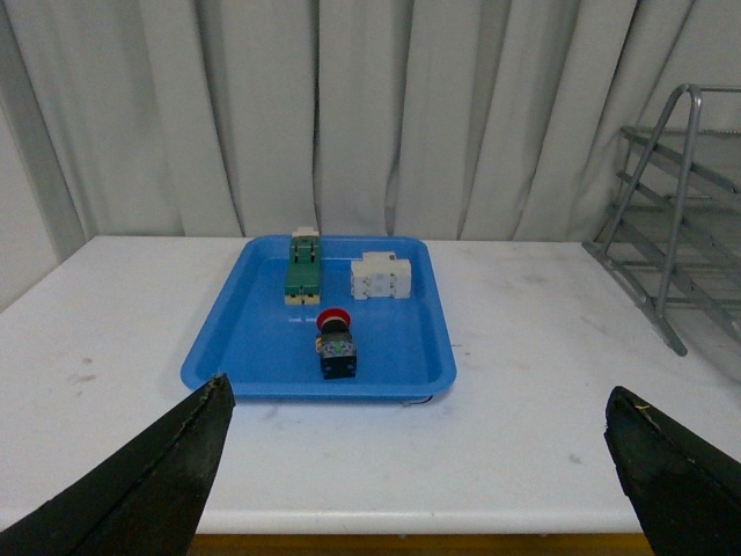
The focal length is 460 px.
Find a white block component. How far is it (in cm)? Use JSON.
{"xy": [382, 275], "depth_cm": 59.7}
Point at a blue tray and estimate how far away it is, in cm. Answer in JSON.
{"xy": [256, 338], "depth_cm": 52.9}
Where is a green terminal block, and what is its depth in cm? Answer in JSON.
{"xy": [302, 290], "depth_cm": 57.8}
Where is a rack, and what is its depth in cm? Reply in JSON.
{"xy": [680, 263], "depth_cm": 57.0}
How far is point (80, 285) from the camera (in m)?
0.630
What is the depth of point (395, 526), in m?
0.349
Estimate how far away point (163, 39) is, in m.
0.563
